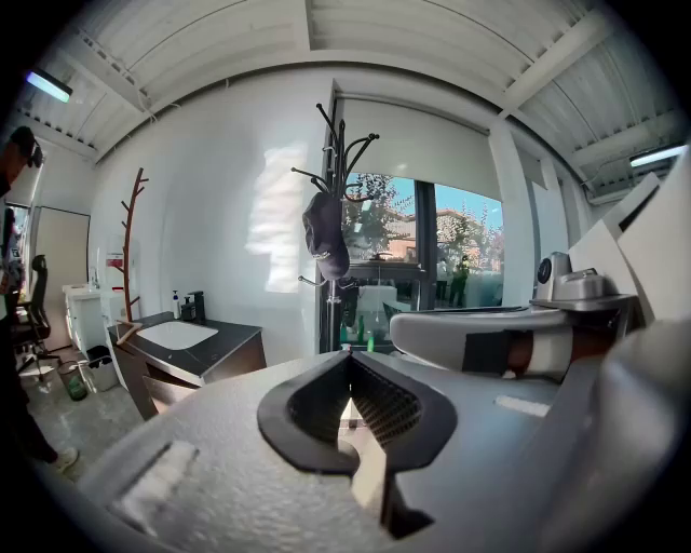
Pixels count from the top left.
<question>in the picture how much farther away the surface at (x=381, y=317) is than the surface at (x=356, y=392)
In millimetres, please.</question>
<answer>1131</answer>
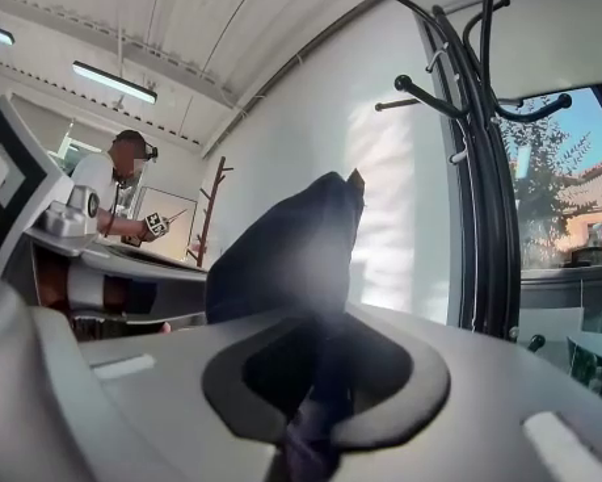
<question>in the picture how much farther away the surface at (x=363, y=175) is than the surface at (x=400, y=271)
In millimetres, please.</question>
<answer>138</answer>
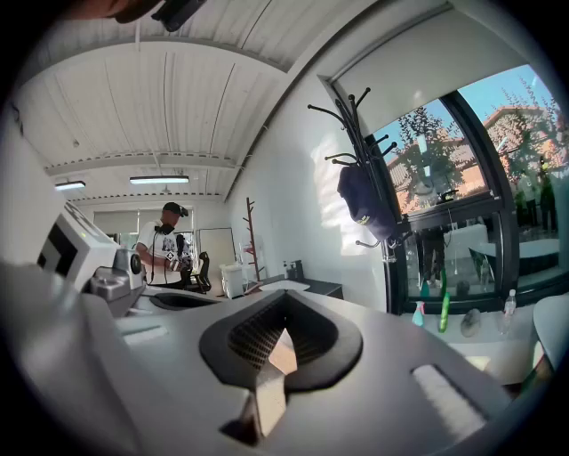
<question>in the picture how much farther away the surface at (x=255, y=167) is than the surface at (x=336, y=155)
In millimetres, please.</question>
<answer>1447</answer>
